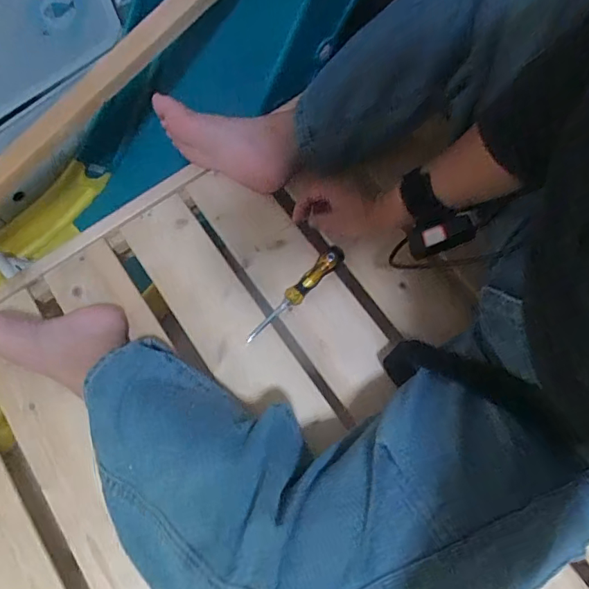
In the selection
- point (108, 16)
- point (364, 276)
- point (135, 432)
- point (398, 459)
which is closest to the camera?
point (398, 459)

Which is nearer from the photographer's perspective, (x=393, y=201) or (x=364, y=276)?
(x=393, y=201)

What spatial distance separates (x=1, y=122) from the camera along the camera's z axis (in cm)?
81.4

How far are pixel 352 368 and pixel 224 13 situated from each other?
65.1 centimetres

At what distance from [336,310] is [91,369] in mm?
300

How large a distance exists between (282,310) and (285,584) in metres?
0.322

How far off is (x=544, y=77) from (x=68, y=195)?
0.924 m

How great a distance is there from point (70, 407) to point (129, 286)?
172mm

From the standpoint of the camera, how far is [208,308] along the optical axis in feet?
2.014

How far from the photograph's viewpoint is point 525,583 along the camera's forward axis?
1.223 feet

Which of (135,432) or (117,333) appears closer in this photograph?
(135,432)

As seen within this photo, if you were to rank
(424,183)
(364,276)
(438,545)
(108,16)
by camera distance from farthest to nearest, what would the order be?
(108,16) → (364,276) → (424,183) → (438,545)

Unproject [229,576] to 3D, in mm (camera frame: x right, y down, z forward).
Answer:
(-49, 211, 346)

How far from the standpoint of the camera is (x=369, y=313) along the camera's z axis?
24.04 inches

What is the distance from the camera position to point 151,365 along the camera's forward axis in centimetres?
52.0

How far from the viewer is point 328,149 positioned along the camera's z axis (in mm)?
608

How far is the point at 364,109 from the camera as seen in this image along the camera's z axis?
58.4 centimetres

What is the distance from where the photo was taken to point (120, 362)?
0.515 m

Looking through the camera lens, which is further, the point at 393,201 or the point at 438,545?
the point at 393,201

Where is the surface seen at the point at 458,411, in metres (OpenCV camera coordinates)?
(0.145, 0.104, 0.410)

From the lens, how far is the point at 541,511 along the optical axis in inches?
14.67

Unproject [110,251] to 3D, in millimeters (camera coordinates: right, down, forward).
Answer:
(-252, -58, 633)

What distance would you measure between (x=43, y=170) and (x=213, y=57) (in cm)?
39.7
